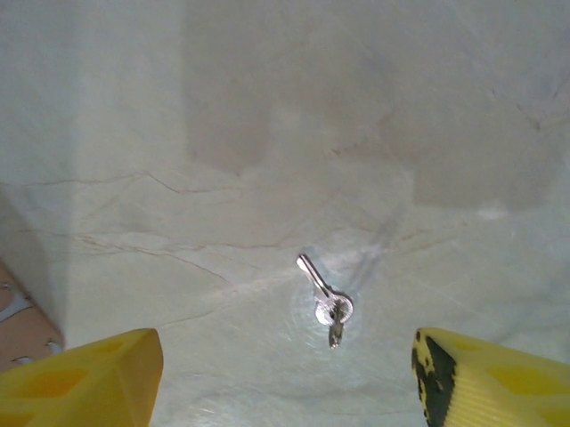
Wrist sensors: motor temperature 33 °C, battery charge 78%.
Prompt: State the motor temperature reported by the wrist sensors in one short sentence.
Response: The motor temperature is 33 °C.

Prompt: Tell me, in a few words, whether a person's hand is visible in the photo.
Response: No, no hand is visible.

Prompt: Give me the depth of the spot at pixel [435, 68]. Round it. Answer in a sentence.
Response: The estimated depth of the spot at pixel [435, 68] from the camera is 11cm.

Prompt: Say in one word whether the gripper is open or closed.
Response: Open

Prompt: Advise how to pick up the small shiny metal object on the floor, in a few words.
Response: Grip it gently, close to the surface.

Prompt: Which would the camera see as farther away: the spot at pixel [520, 150] or the spot at [322, 298]? Answer in a sentence.
Response: Between the spot at pixel [520, 150] and the spot at [322, 298], the greater distance from the camera belongs to the spot at [322, 298].

